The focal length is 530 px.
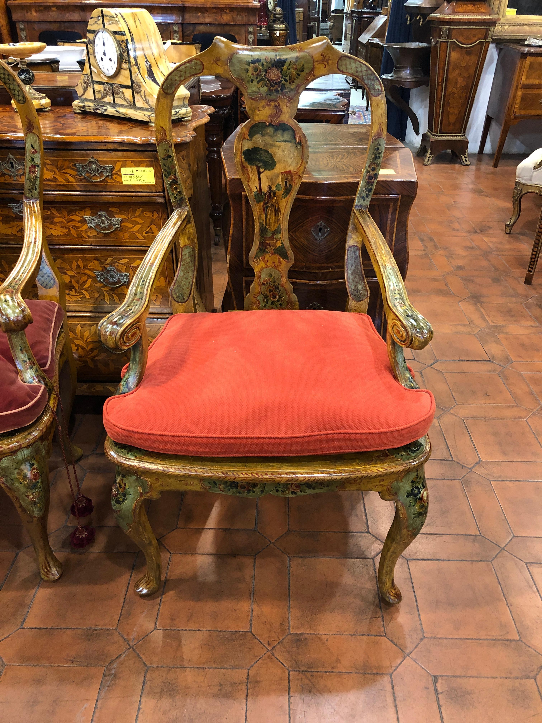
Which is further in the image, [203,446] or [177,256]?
[177,256]

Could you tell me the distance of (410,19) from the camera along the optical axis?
4902mm

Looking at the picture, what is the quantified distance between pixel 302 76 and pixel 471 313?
68.3 inches

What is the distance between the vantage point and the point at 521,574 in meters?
1.49

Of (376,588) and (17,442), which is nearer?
(17,442)

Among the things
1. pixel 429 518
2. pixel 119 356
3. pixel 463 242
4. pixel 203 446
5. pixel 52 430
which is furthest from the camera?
pixel 463 242

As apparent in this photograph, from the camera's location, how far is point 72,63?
7.84 feet

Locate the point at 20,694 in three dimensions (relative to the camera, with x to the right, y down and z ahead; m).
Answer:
(-0.58, 0.77, 1.22)

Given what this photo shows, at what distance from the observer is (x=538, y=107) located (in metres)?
4.29

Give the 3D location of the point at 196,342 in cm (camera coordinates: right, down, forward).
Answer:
(-19, -5, 131)

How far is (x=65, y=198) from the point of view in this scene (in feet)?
5.47

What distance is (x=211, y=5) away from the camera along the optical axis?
3.51 m

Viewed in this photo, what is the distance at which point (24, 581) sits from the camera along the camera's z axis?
1.46m

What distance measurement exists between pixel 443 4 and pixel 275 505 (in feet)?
15.0

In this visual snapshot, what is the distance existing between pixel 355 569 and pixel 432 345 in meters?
1.27

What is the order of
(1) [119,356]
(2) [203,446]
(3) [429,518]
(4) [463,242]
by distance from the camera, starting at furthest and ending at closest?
(4) [463,242] → (1) [119,356] → (3) [429,518] → (2) [203,446]

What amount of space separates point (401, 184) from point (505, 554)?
114 cm

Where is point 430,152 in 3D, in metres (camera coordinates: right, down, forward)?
(1.44, -1.89, 4.77)

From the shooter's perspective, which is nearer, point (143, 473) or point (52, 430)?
point (143, 473)

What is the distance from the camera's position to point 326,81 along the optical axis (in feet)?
12.2

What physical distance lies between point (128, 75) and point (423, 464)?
1414 mm

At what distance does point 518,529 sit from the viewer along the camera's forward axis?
1.62 meters

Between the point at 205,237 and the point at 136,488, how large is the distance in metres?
1.24
